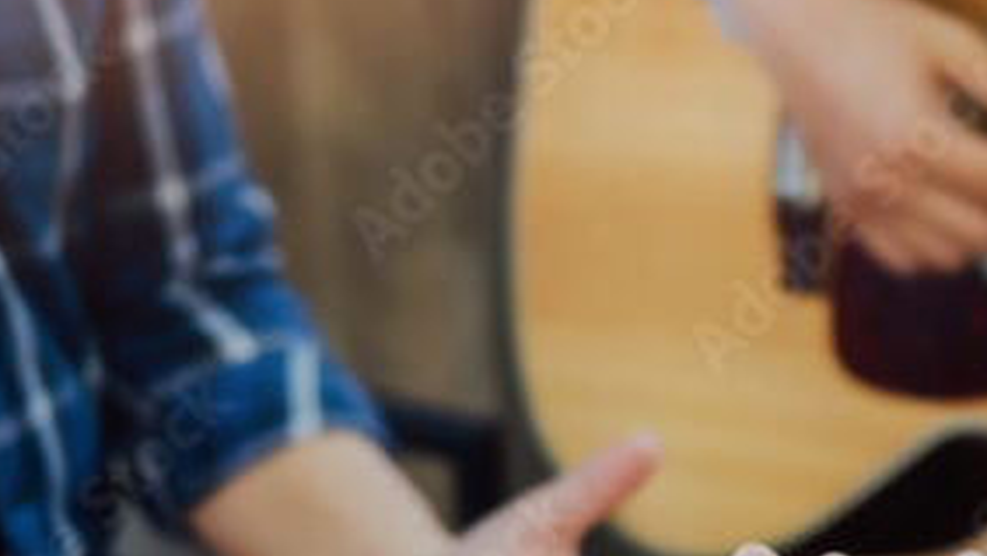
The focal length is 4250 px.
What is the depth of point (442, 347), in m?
2.732
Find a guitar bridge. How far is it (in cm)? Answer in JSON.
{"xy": [799, 218], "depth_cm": 212.6}
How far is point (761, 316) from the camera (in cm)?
215.7
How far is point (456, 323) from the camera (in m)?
2.721
